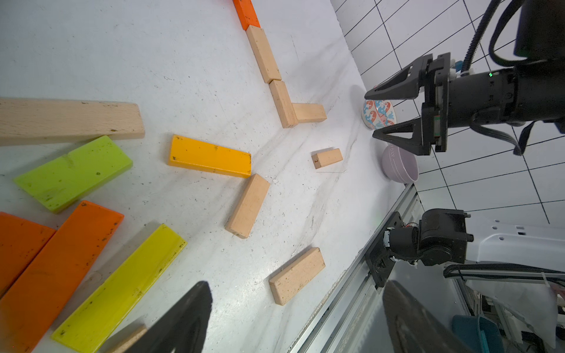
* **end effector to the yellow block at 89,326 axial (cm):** 1.8
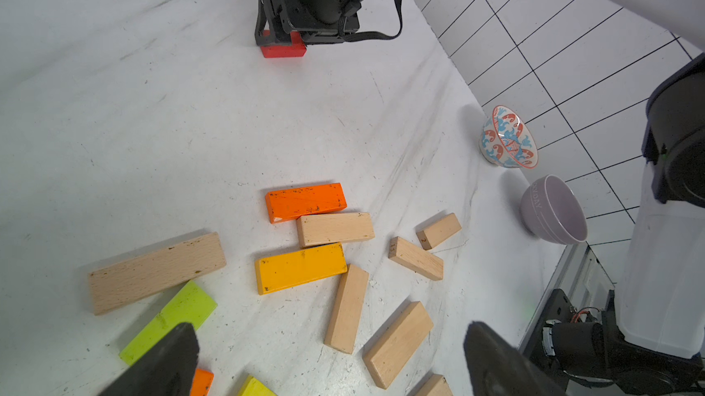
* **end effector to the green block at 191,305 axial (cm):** 8.6
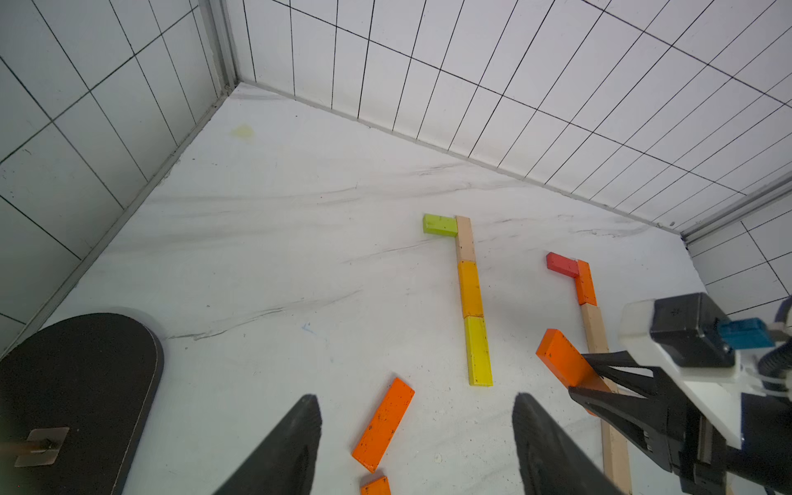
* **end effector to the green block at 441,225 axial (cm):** 38.4
